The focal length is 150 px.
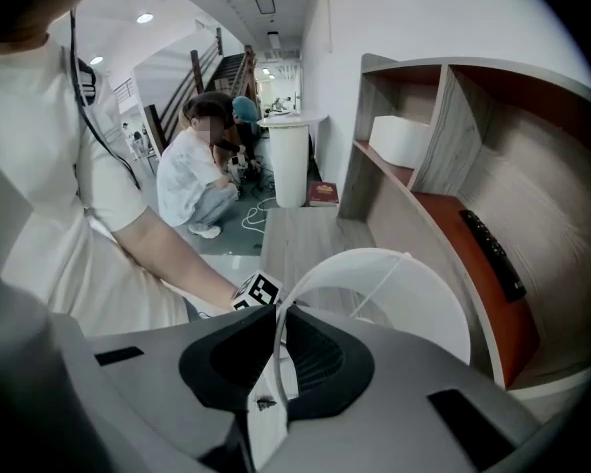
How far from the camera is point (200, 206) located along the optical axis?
2.997 ft

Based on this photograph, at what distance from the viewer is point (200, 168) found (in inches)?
30.62

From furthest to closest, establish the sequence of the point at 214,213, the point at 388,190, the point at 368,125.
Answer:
the point at 214,213
the point at 388,190
the point at 368,125

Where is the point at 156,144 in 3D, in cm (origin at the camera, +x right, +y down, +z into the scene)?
(-209.0, -138.1, 152.0)

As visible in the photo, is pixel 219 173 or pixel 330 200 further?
pixel 219 173

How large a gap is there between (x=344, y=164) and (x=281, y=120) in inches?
20.44

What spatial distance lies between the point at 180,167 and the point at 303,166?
0.85 meters

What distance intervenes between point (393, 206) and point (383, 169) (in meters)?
0.22

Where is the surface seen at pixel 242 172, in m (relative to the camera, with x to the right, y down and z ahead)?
(-0.632, -0.768, 1.654)

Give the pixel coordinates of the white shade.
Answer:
(408, 302)

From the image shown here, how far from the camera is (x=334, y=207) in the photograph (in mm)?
717

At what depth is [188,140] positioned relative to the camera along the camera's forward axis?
2.238 ft

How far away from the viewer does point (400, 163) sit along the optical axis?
0.28m

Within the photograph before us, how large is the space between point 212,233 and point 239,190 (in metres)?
0.66

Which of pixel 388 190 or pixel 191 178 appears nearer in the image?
pixel 388 190

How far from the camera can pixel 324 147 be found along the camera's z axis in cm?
139.9

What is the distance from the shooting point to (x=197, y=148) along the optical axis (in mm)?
719

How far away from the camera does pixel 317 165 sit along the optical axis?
186.7 cm
